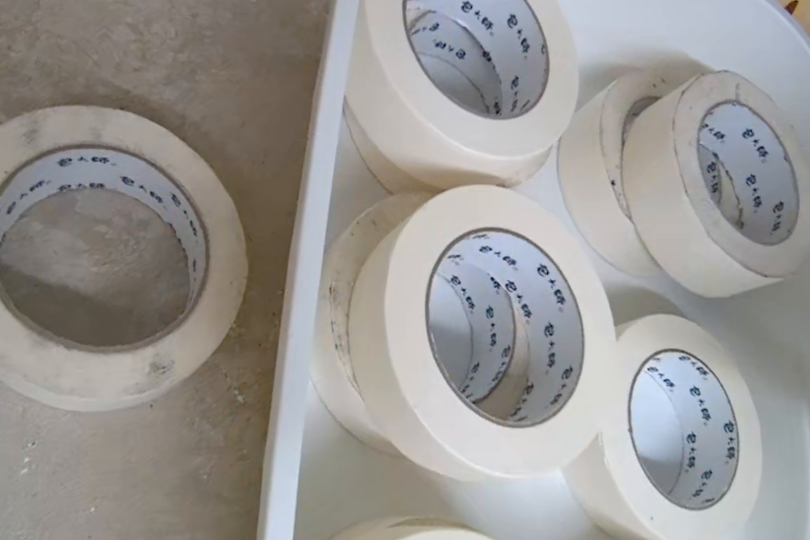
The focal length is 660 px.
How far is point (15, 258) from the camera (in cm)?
27.6
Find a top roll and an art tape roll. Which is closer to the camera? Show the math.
Top roll: at (711, 229), depth ~ 34.5 cm
Art tape roll: at (54, 151), depth ~ 25.7 cm
Compare the depths: 25.7 < 34.5
Closer: art tape roll
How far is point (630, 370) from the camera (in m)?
0.35
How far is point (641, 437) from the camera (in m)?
0.39
